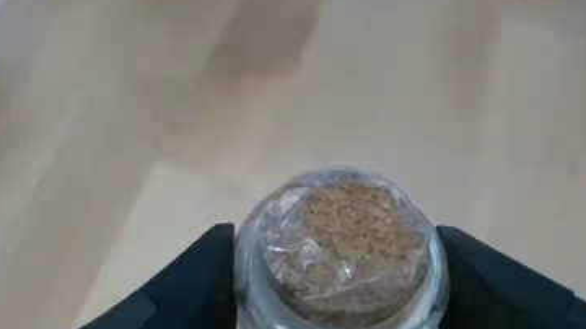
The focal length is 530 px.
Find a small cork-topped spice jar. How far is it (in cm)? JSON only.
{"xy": [341, 279], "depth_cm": 8.7}
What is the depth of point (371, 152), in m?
0.238
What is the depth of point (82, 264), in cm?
21.7
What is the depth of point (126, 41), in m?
0.290
